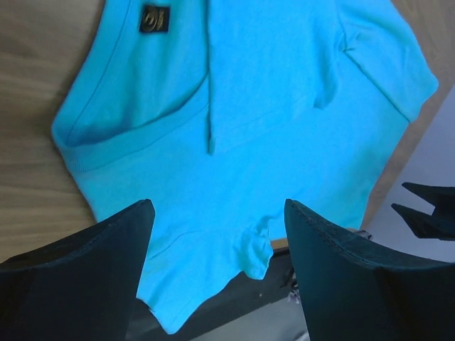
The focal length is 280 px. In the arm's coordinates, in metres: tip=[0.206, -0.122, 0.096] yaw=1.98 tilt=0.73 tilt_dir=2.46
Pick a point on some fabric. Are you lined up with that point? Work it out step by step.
Fabric: at (196, 126)
Going straight down, the gripper lands at: (148, 147)
Error right in the picture ≈ 0.043 m
Error up in the picture ≈ 0.004 m
Picture right, in the arm's axes = (cos(yaw), sin(yaw)) = (cos(1.98), sin(1.98)) = (-0.398, 0.917)
Picture up, in the arm's axes = (-sin(yaw), cos(yaw)) = (-0.917, -0.398)
Move = error right × picture right + error up × picture up = 0.043 × (-0.398, 0.917) + 0.004 × (-0.917, -0.398) = (-0.021, 0.038) m
Goal = tip + move = (0.206, -0.122) + (-0.021, 0.038) = (0.185, -0.084) m
Distance to move = √((-0.021)² + 0.038²) = 0.043 m
Lined up (within 0.02 m)? 0.043 ≥ 0.02, so no
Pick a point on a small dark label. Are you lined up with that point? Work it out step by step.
Small dark label: at (155, 17)
Going straight down, the gripper lands at: (148, 147)
Error right in the picture ≈ 0.015 m
Error up in the picture ≈ 0.084 m
Picture right, in the arm's axes = (cos(yaw), sin(yaw)) = (cos(1.98), sin(1.98)) = (-0.398, 0.917)
Picture up, in the arm's axes = (-sin(yaw), cos(yaw)) = (-0.917, -0.398)
Move = error right × picture right + error up × picture up = 0.015 × (-0.398, 0.917) + 0.084 × (-0.917, -0.398) = (-0.083, -0.020) m
Goal = tip + move = (0.206, -0.122) + (-0.083, -0.020) = (0.123, -0.142) m
Distance to move = √((-0.083)² + (-0.020)²) = 0.085 m
Lined up (within 0.02 m)? 0.085 ≥ 0.02, so no
